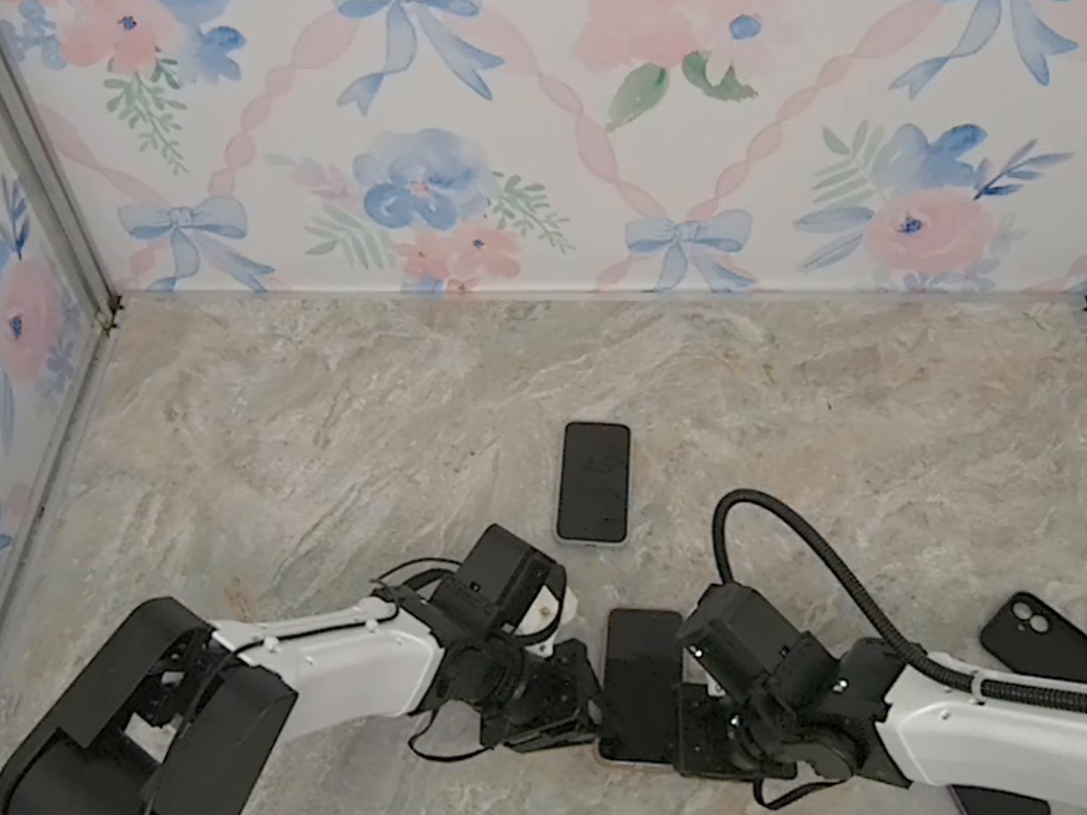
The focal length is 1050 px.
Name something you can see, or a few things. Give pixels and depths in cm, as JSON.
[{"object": "black phone", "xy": [594, 463], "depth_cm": 107.7}]
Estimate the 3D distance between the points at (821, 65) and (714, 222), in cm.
21.7
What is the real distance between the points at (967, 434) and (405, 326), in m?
0.628
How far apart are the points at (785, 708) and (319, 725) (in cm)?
31.2
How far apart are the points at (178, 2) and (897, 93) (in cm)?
70.6
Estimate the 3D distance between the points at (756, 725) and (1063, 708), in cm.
23.2
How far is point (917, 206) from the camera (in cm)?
118.0
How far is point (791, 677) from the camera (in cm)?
69.1
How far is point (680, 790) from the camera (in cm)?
88.3
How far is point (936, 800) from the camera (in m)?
0.873
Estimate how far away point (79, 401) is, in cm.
119.8
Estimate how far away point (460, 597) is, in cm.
75.1
